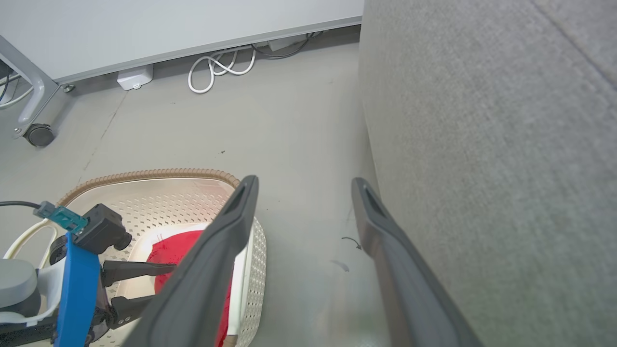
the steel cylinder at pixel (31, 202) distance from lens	not in view
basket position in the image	(154, 174)
